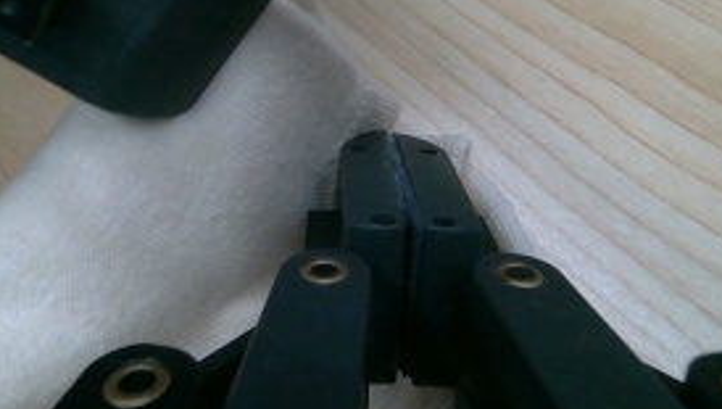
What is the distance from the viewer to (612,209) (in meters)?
0.12

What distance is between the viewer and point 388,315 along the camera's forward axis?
7.8cm

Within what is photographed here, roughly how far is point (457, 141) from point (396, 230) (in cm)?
5.6

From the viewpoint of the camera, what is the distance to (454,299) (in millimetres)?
75

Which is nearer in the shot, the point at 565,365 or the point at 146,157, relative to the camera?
the point at 565,365

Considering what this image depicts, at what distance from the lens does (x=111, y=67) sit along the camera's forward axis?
5.9 centimetres

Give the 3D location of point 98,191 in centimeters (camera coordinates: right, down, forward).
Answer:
(-3.7, -0.2, 7.8)

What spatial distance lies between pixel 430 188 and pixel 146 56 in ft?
0.14

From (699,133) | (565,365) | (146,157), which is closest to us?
(565,365)

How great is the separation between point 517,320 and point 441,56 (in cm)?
8.7

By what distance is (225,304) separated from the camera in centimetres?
9.2

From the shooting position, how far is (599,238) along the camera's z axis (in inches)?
4.61

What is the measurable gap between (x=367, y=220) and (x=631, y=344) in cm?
6.5

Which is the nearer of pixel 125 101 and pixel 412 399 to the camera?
pixel 125 101

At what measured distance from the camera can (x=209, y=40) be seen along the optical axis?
0.06m

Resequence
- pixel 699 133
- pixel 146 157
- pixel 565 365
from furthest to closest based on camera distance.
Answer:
pixel 699 133
pixel 146 157
pixel 565 365

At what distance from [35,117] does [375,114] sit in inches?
3.29

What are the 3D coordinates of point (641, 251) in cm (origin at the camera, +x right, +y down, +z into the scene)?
(5.5, 0.9, 11.6)

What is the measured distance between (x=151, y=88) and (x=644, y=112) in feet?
0.36

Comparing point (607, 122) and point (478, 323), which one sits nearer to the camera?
point (478, 323)

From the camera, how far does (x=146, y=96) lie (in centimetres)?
6.4

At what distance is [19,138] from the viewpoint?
127 mm

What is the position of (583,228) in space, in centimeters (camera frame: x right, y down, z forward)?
(4.5, 0.5, 11.8)
